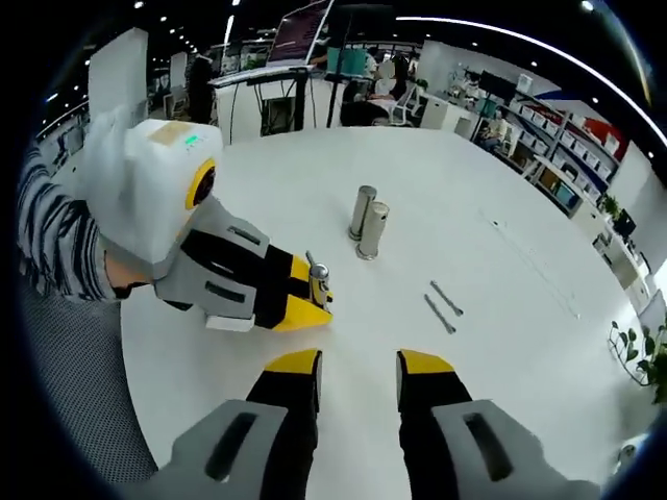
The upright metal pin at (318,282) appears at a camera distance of 14.2 cm.
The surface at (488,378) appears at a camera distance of 16.1 cm.
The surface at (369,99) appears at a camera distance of 189.1 cm.
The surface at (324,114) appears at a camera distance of 180.2 cm.
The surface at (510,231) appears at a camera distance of 34.0 cm.
